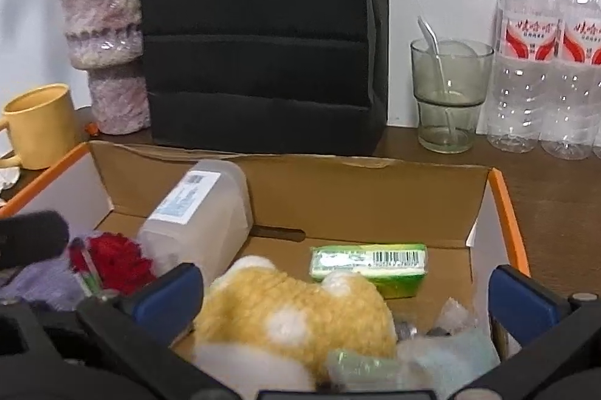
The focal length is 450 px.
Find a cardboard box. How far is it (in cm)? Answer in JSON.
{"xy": [307, 201], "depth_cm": 32.4}
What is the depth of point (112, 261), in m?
0.234
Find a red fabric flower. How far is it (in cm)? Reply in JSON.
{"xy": [115, 254], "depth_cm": 23.8}
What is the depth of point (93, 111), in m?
0.517
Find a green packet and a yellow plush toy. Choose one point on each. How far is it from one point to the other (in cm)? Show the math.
Green packet: pixel (395, 267), depth ≈ 24.3 cm
Yellow plush toy: pixel (267, 330), depth ≈ 18.1 cm
Offset in the image plane ≈ 6.2 cm
Depth offset = 24.3 − 18.1 = 6.2 cm
Straight-line distance = √(offset in the image plane² + depth offset²) = √(6.2² + 6.2²) = 8.8 cm
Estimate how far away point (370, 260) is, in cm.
24.4
